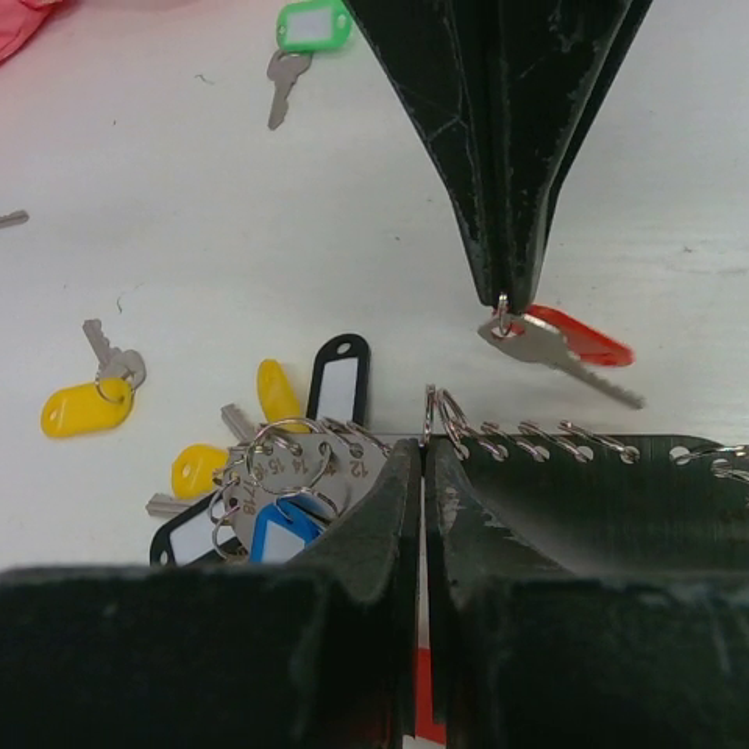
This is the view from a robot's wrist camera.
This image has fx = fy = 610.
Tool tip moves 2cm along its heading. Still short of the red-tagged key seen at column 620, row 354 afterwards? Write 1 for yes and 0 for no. 1
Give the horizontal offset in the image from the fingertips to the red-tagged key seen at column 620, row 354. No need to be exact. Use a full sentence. Seen from the wrist camera, the red-tagged key seen at column 620, row 354 is offset from the fingertips by 6cm to the right.
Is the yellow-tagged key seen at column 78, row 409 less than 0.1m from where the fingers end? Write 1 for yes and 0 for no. 0
